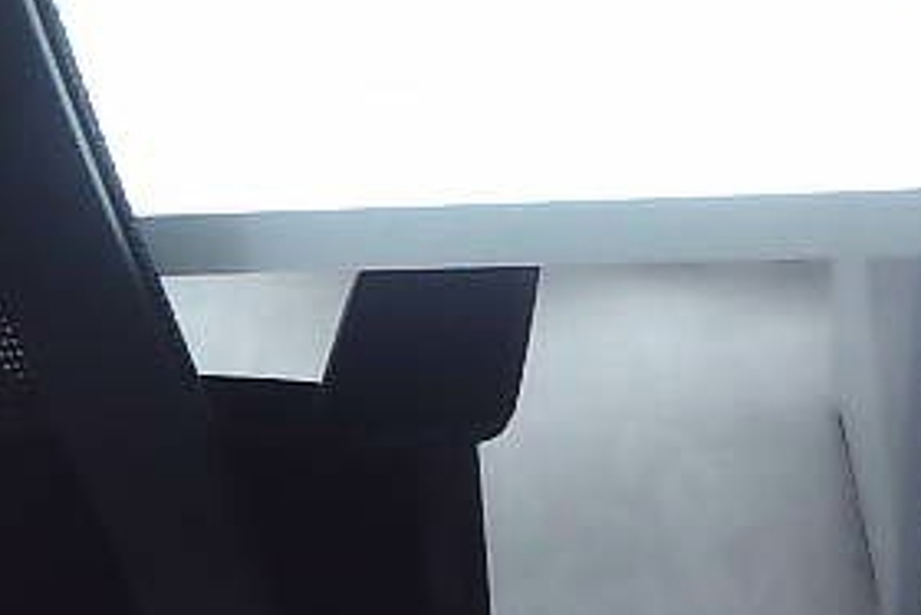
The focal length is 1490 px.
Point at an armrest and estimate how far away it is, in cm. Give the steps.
Pixel: (425, 356)
Opposite edges: (341, 331), (523, 359)
Apparent size = √((523 − 341)² + (359 − 331)²) = 184 px
Actual size ≈ 7.7 cm
Distance from the camera = focal length × actual size / apparent size = 1490 × 7.7 / 184 = 62.4 cm
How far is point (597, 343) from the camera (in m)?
1.667
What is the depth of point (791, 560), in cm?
135.3
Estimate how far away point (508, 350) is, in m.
0.625
